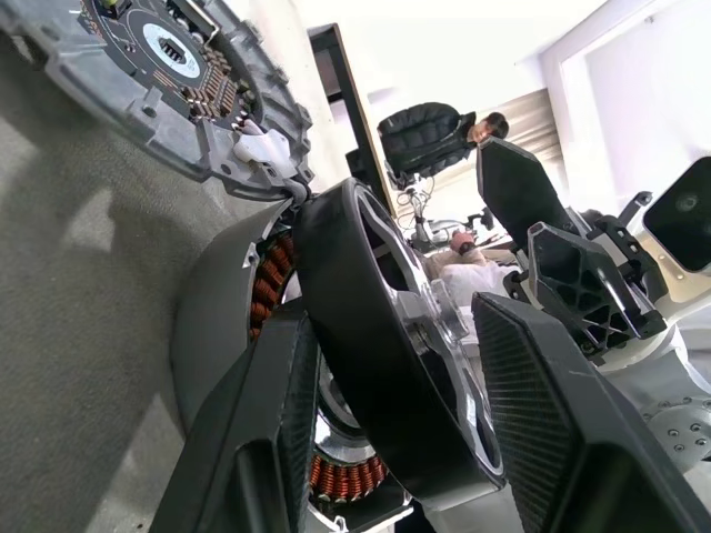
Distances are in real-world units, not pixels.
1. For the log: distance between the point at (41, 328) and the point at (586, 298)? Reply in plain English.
It comes to 0.157 meters.
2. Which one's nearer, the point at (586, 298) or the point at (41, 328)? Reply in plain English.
The point at (41, 328) is closer.
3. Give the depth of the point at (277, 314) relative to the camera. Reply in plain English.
The depth is 0.092 meters.
